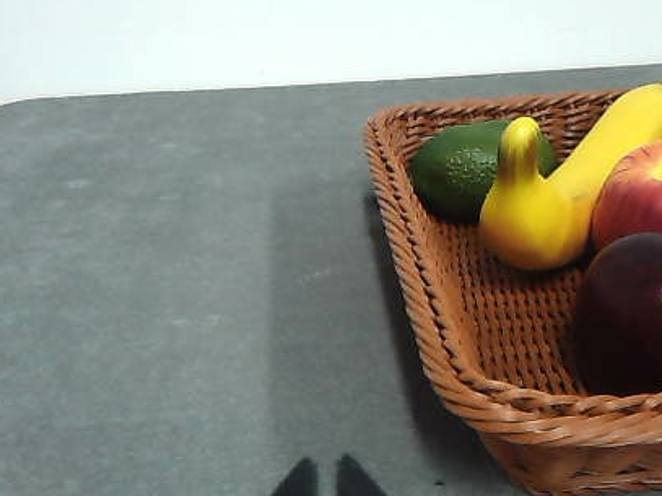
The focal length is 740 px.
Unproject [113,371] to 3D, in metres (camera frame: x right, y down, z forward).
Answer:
(-0.102, 0.058, 0.341)

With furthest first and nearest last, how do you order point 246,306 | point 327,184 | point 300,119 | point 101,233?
point 300,119, point 327,184, point 101,233, point 246,306

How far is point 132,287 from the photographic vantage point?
40.6cm

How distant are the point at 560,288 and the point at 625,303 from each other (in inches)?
3.94

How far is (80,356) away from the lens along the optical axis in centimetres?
35.2

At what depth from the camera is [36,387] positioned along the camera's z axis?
1.088ft

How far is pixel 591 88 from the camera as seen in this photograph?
2.245 feet

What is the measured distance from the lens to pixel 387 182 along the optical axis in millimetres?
368

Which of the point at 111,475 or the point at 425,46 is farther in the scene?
the point at 425,46

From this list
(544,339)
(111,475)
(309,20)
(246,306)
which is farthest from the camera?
(309,20)

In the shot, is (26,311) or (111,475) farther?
(26,311)

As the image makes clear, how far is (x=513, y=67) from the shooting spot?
2.411 feet

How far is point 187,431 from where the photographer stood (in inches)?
11.94

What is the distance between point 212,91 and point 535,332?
0.477m

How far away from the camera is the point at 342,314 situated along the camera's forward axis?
375mm

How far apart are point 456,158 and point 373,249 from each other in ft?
0.228

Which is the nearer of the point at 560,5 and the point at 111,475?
the point at 111,475

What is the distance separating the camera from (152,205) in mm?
496

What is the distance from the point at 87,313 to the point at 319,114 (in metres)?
0.329

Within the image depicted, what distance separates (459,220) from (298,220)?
0.339 feet

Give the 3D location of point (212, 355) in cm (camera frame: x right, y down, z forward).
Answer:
(-5.7, 5.1, 34.9)

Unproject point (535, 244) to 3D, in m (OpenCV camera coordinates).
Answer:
(0.093, -0.001, 0.336)

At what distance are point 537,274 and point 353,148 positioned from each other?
0.235m
